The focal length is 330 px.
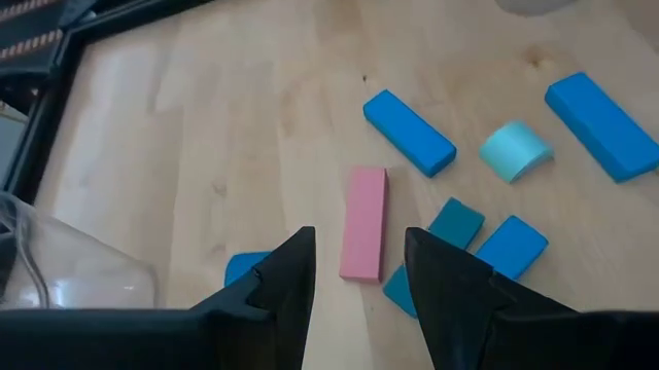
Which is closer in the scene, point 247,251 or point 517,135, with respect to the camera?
point 517,135

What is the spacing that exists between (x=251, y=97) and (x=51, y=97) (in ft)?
0.789

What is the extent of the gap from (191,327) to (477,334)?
0.055 meters

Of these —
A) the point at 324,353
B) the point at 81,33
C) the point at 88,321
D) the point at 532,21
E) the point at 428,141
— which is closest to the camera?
the point at 88,321

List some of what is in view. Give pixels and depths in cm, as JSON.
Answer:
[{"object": "long blue bar", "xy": [409, 131], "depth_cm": 23.5}, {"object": "pink bar", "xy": [362, 223], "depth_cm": 21.4}]

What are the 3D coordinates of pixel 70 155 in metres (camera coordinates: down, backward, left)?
(-0.033, -0.336, 0.266)

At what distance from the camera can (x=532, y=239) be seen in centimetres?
18.5

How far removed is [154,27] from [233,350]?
471 mm

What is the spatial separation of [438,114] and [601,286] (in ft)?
0.482

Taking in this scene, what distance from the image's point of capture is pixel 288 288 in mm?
65

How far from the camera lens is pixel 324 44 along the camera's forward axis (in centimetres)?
31.6

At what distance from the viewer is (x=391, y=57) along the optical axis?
0.949 feet

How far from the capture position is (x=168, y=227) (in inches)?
10.54

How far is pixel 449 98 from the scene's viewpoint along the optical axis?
0.256 m

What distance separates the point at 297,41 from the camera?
328 mm

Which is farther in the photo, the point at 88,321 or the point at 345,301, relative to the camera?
the point at 345,301

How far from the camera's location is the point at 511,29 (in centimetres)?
27.1

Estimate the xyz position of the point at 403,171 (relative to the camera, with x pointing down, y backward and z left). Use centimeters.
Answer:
(-1.2, -23.9, -5.1)
